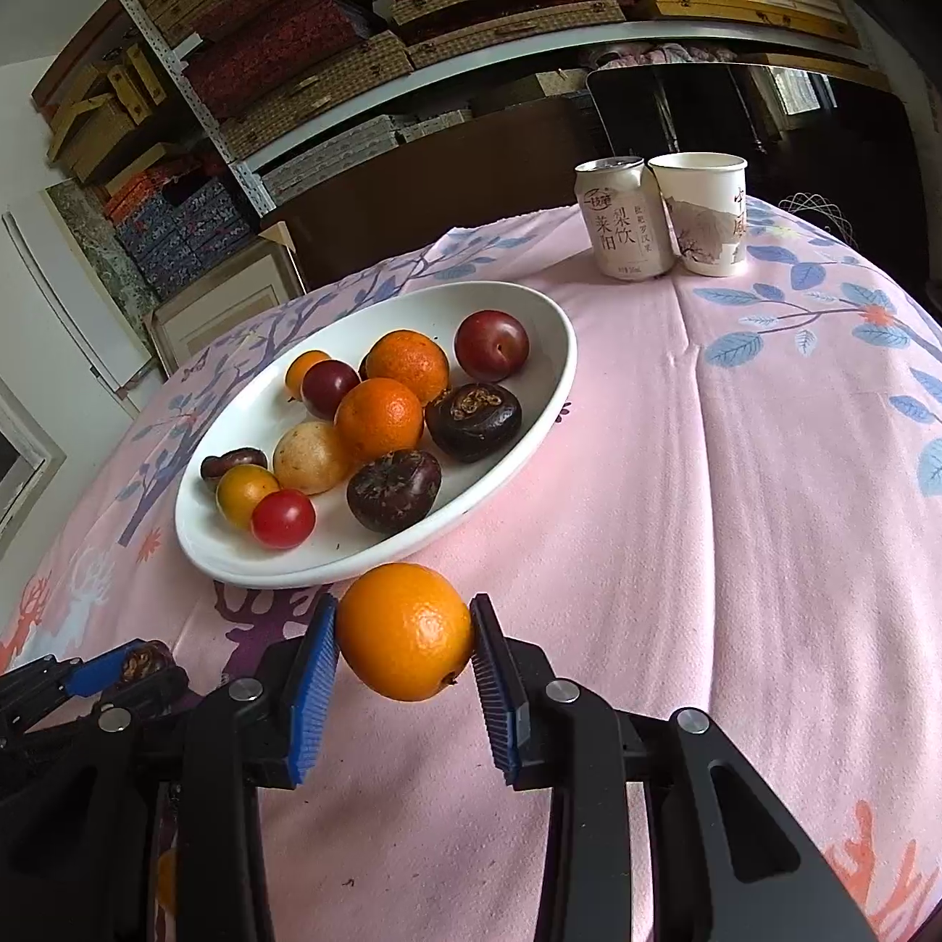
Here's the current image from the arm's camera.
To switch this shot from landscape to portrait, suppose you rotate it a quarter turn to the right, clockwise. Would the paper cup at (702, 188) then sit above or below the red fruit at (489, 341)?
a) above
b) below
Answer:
b
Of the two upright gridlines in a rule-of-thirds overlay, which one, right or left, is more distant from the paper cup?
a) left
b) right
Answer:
a
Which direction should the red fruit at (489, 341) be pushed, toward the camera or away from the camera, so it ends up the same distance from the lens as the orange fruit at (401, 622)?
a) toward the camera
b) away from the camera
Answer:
a
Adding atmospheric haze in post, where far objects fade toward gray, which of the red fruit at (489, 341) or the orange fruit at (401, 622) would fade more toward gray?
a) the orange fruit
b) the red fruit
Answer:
b
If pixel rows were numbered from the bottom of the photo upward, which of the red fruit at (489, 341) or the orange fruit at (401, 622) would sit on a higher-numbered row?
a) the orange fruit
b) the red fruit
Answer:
b
